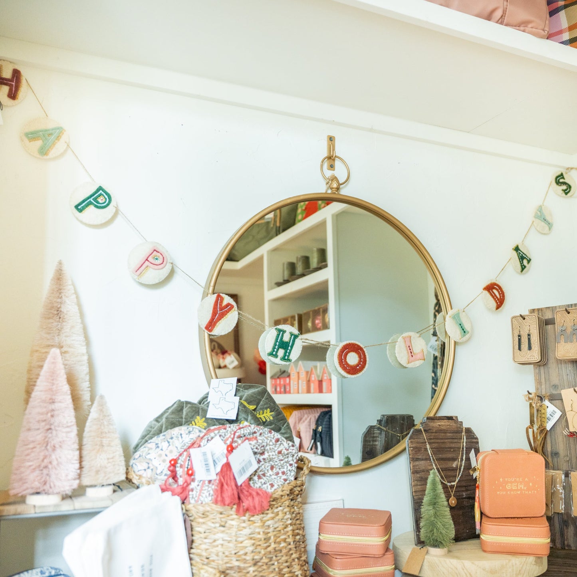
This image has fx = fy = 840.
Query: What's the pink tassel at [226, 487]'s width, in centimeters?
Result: 3.6 centimeters
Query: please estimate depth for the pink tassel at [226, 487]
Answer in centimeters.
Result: 130.1 centimeters
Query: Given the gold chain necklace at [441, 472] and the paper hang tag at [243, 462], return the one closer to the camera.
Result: The paper hang tag
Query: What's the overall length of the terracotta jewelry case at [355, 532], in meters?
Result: 0.121 meters
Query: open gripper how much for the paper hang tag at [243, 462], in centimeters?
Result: 4.4 centimeters
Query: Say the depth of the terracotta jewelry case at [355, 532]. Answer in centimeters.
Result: 142.1 centimeters
